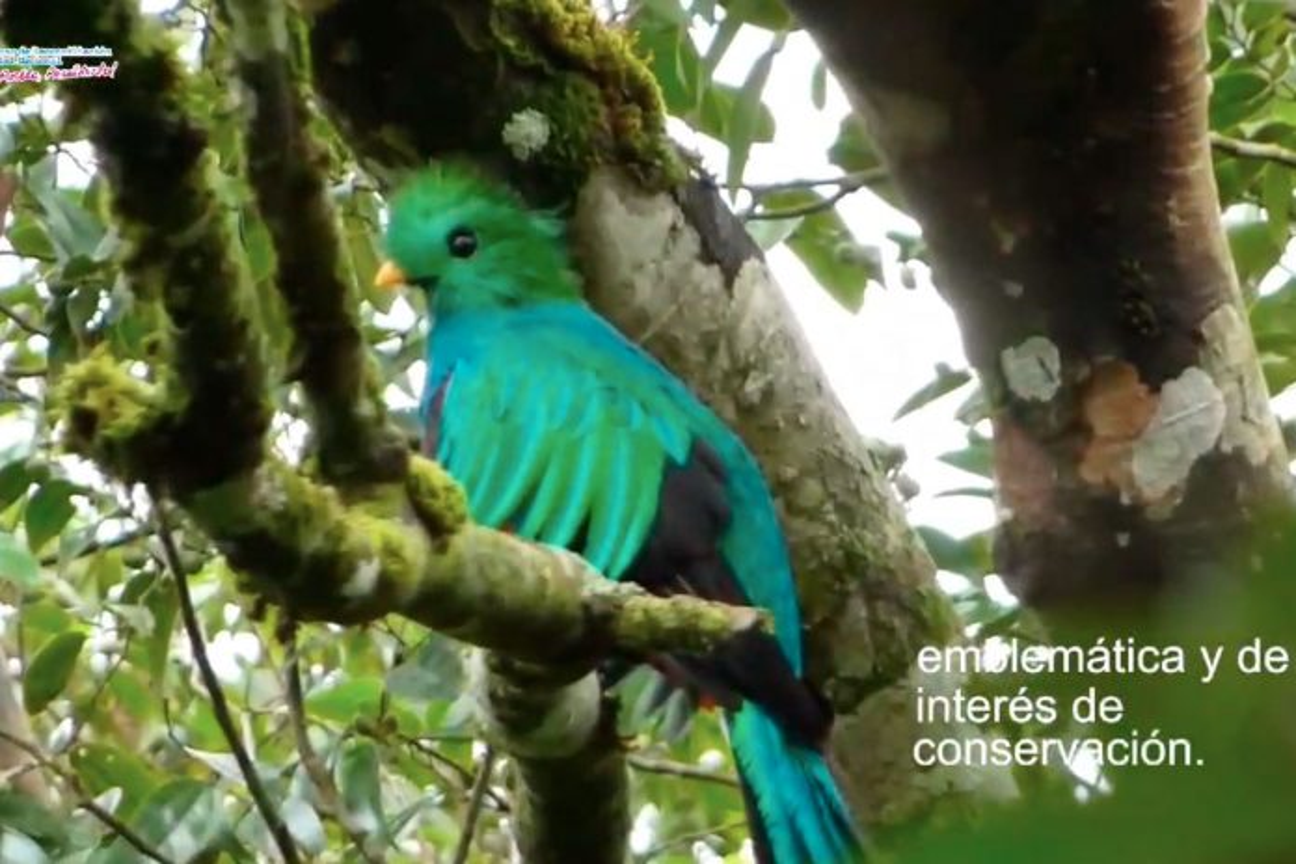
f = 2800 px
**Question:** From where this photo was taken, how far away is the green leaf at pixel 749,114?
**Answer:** It's about 119.0 cm away.

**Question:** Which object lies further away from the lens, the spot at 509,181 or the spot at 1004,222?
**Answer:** It's the spot at 509,181.

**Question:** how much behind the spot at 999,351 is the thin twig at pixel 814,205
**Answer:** I'd say 22.0 cm.

